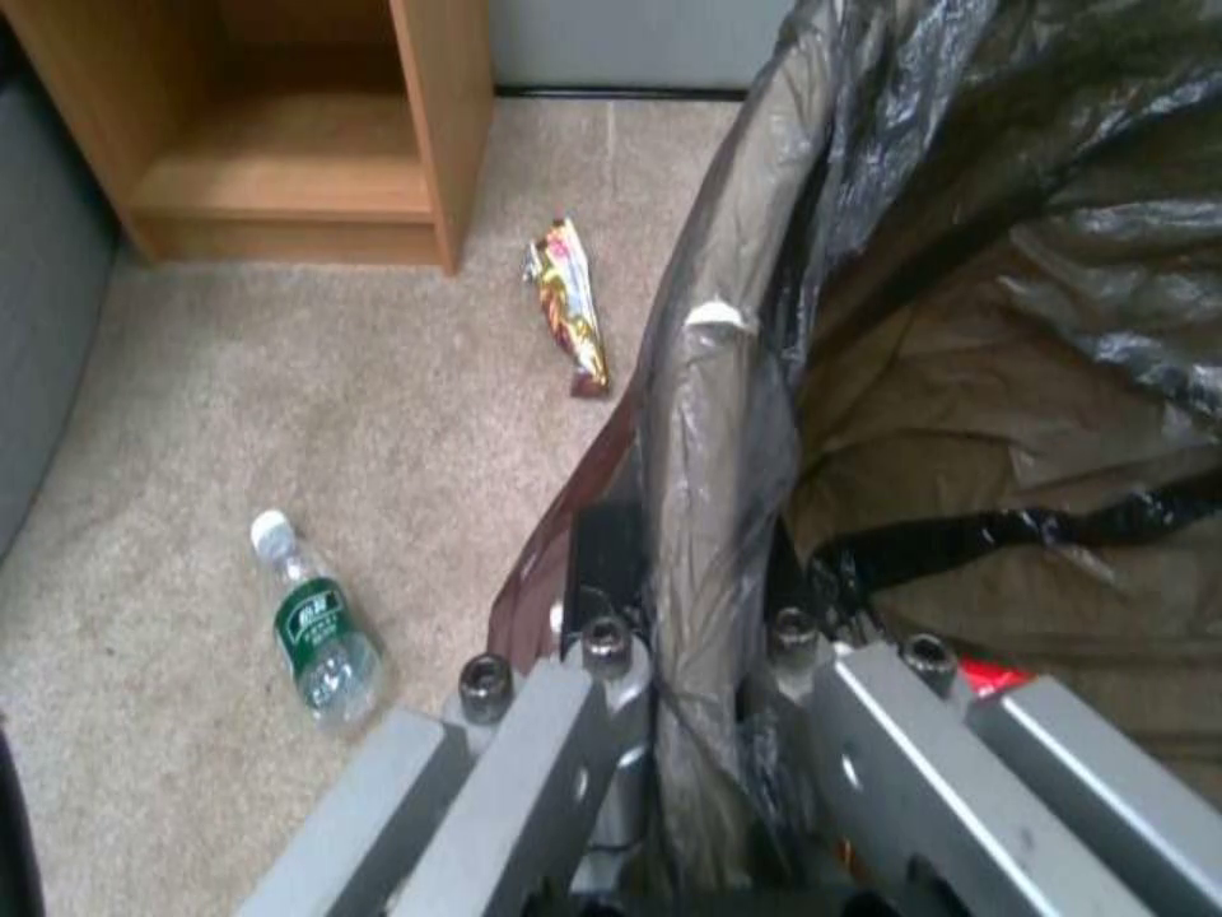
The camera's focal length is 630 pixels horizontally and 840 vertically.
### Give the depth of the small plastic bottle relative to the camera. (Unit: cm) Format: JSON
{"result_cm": 51.8}

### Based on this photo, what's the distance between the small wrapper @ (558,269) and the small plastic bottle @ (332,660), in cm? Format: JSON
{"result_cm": 41.7}

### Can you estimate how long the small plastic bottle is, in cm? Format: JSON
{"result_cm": 18.7}

